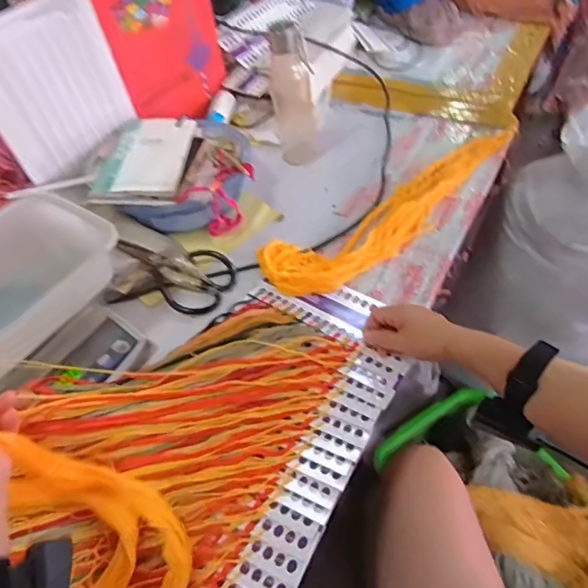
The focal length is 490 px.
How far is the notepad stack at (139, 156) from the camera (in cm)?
81.4
